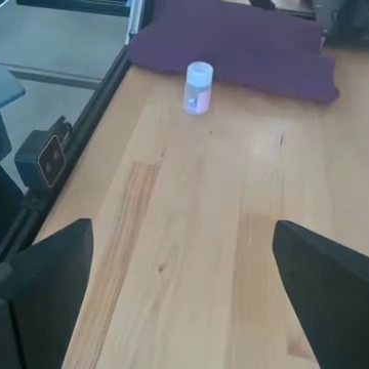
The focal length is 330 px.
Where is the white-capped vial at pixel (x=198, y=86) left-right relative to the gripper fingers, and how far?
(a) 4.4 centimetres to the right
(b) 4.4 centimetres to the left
(a)
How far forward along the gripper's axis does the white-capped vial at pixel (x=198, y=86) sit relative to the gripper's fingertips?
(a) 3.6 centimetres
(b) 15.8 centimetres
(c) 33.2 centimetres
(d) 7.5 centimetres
(c)
